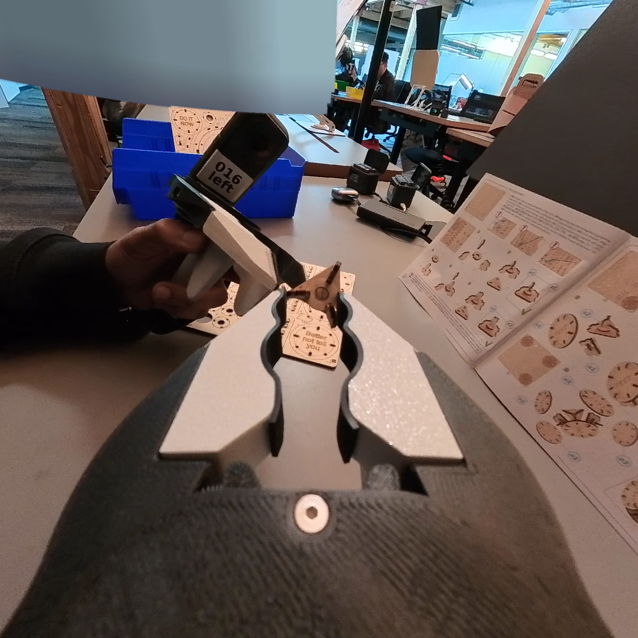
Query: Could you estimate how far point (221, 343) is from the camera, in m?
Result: 0.095
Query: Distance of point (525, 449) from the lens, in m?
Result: 0.253
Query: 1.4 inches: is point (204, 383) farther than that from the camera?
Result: yes
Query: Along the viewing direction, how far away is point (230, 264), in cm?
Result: 16.8
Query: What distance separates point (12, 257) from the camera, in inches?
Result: 8.5
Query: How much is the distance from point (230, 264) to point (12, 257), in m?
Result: 0.195
